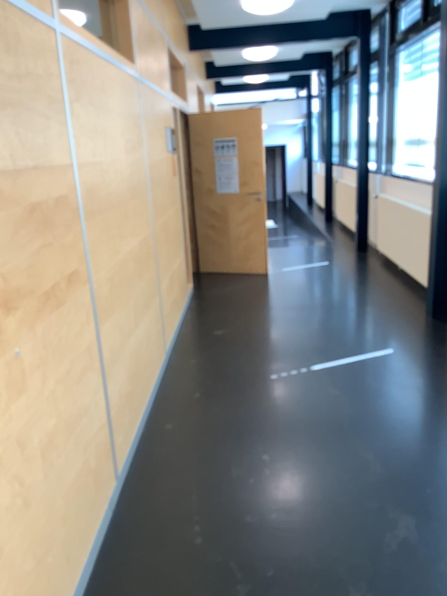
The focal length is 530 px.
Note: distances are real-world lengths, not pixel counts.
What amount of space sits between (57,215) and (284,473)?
1.63 metres

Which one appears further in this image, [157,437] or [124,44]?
[124,44]

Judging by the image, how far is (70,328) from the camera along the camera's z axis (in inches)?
80.0

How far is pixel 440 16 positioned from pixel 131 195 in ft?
9.79

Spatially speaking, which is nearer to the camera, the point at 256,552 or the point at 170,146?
the point at 256,552

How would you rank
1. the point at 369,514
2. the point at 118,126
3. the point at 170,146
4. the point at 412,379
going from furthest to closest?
1. the point at 170,146
2. the point at 412,379
3. the point at 118,126
4. the point at 369,514

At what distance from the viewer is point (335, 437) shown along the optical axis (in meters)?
2.91

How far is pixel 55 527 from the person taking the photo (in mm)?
1765

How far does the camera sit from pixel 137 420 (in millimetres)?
3072

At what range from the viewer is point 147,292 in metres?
3.49

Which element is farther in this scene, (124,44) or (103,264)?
(124,44)

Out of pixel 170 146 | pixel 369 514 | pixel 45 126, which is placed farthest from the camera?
pixel 170 146

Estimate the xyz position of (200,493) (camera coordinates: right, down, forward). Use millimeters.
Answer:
(-108, 928, 2522)

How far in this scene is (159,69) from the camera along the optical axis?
4798mm

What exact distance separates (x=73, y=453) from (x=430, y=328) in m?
3.40

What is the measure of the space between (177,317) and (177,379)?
1000 mm

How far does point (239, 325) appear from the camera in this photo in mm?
4762

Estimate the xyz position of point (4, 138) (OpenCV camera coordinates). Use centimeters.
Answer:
(-63, -46, 153)

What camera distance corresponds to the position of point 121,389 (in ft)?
8.95

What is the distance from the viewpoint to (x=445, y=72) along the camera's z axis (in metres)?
4.20

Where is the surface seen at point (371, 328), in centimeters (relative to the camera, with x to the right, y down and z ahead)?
(126, 25, 451)

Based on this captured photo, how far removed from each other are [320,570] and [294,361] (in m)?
2.02

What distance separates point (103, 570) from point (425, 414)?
1.96m
